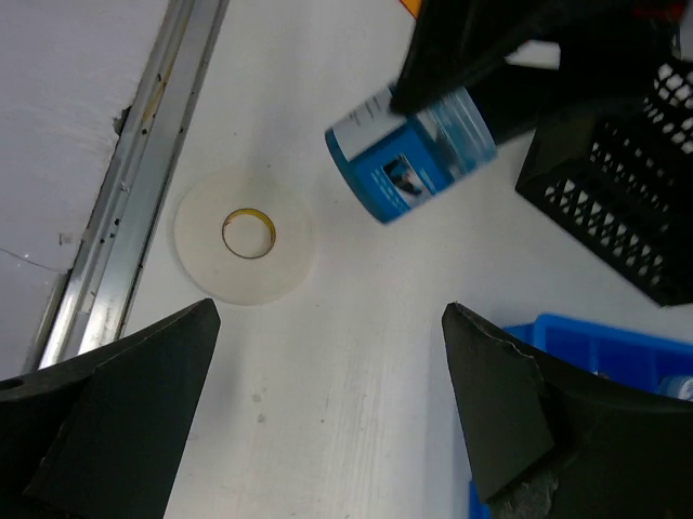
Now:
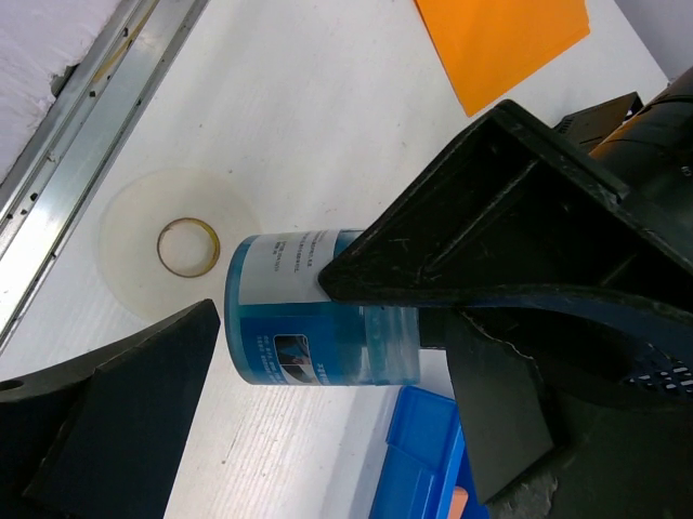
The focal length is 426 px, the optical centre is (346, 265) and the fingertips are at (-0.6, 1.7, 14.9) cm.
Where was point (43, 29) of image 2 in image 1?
[100, 86]
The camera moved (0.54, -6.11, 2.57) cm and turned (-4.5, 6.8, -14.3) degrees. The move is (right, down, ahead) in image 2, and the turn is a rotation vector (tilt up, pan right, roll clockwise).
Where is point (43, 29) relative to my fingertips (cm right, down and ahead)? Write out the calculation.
In image 1: (100, 86)
Lens distortion: small
Corrected for the turn = (100, 86) rotated by (4.5, -6.8, 14.3) degrees = (79, -40)
Shift in y = -40 - 29 = -69 px
Pixels from centre = -40 - 265 = -305 px
Depth = (focal length * move down - pixels from centre * move ahead) / shift = (426 * (-6.11) - (-305) * 2.57) / (-69) = (-2602.86 - (-783.85)) / (-69) = -1819.01 / (-69) = 26.4 cm
Right of the camera: about -19.1 cm
Down from the camera: about -14.9 cm
From the fingertips = (right, down, depth) - fingertips = (-19.1, -14.9, 26.4) - (-0.6, 1.7, 14.9) = (-18.5, -16.6, 11.5) cm
Between the fingers? no
